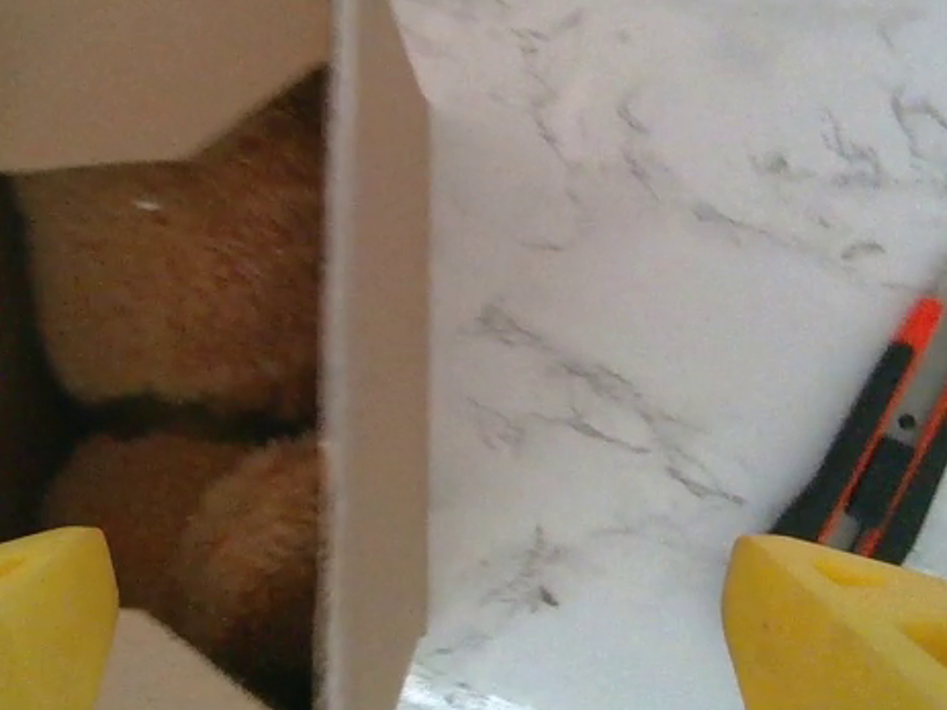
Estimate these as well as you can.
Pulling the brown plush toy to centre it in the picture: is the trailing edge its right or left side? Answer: Left.
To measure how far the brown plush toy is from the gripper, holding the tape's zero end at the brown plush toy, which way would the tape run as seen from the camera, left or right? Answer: Right.
